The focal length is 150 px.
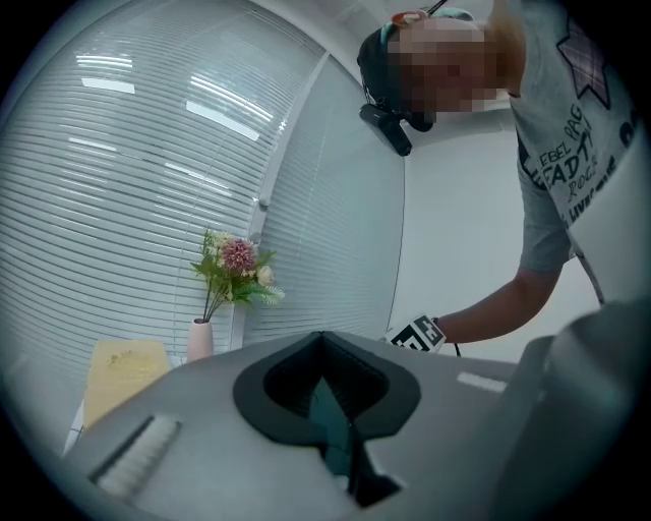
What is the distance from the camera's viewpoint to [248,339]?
1.352 ft

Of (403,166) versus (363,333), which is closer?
(363,333)

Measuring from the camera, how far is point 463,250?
36.83 inches

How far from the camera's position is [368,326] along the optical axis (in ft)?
2.992

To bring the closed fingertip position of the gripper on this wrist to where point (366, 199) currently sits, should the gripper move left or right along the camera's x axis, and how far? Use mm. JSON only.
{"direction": "right", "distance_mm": 223}

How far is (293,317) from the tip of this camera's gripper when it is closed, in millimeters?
459

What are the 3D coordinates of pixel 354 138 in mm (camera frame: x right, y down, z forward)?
(163, -664, 709)

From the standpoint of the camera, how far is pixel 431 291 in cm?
103.3

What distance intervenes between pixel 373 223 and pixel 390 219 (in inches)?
9.65

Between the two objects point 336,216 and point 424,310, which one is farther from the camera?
point 424,310

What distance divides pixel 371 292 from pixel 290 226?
64.4 centimetres

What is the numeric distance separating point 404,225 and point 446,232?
1.168 ft

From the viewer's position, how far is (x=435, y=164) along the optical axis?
1207mm

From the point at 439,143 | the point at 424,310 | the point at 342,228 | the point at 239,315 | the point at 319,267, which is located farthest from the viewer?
the point at 439,143

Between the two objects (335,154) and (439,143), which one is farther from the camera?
(439,143)

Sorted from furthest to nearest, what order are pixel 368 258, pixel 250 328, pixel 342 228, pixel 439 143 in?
1. pixel 439 143
2. pixel 368 258
3. pixel 342 228
4. pixel 250 328

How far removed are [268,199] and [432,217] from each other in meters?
1.344

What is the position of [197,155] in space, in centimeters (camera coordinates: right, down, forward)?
(-32.4, -26.7, 27.9)

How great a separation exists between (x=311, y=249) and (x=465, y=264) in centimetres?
115.3

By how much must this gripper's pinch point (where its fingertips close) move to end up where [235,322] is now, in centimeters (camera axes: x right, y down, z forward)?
(-25.5, 12.0, 26.3)

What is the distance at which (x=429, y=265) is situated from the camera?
3.574ft

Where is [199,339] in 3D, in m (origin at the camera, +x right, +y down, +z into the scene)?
(-0.243, 0.156, 0.230)

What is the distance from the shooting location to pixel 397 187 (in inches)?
43.83

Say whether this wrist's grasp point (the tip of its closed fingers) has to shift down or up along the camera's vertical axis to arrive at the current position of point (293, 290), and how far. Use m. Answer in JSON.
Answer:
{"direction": "down", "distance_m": 0.054}

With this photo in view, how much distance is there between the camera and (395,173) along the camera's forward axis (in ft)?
3.565

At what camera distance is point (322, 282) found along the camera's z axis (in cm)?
61.3

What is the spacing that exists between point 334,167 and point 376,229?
446mm
